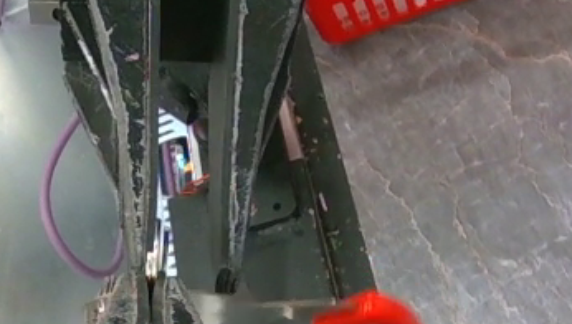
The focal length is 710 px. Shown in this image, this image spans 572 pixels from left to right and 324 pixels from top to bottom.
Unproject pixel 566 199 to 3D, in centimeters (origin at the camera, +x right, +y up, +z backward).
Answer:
(18.0, -2.6, -50.4)

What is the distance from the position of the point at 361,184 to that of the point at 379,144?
36 mm

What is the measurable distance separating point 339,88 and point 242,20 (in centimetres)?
44.9

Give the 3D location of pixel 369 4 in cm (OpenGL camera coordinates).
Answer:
(6.1, 12.1, -57.6)

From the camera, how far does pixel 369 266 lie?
523mm

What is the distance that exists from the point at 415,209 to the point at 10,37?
1.587ft

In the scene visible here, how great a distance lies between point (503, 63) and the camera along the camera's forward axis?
57.0 cm

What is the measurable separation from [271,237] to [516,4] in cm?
26.1

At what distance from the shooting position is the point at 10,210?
630mm

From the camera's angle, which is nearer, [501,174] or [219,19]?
[219,19]

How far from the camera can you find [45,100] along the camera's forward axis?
0.689m

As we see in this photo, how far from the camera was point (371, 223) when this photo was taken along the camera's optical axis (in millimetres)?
531

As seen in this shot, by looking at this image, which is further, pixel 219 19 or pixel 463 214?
pixel 463 214

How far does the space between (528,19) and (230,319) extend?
32.0cm

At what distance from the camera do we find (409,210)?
52.9 cm

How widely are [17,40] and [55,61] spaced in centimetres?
7.2

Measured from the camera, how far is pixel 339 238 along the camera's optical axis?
541 millimetres

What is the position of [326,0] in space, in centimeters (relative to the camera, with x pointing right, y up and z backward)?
(2.8, 12.2, -56.2)

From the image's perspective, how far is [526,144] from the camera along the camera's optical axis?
0.532m

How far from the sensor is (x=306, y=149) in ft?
1.925
